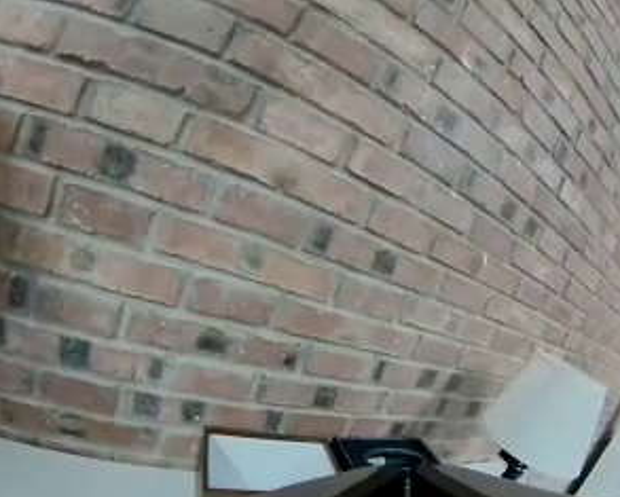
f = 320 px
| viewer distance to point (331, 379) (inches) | 19.1 |
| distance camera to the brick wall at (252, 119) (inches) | 15.5 |
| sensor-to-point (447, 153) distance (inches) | 18.2 |
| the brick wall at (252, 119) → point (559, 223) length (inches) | 24.7 |
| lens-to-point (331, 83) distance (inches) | 16.0 |
